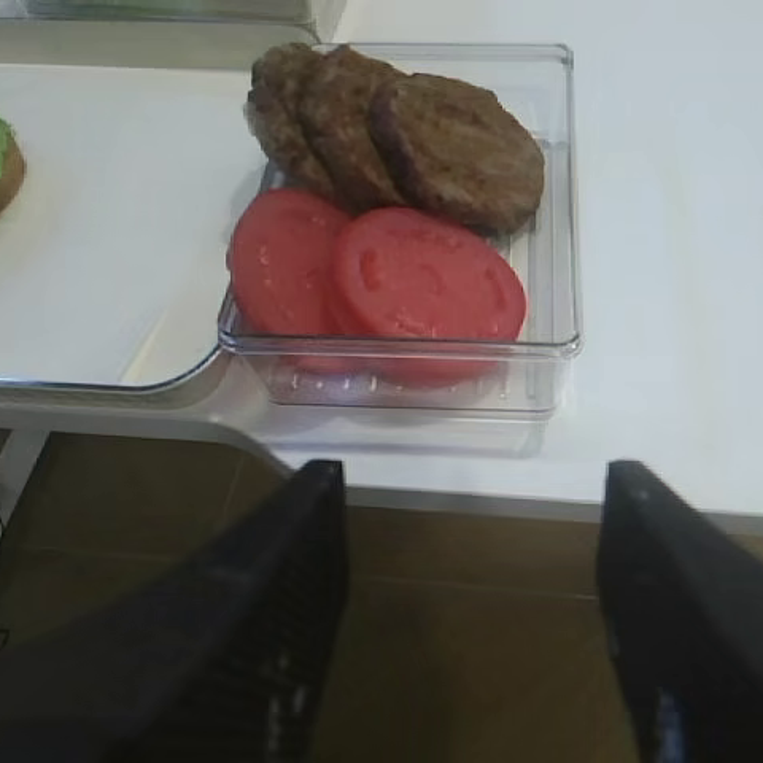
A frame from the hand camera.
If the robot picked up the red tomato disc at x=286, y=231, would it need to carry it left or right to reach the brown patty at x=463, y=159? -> Right
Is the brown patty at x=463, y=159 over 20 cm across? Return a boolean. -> False
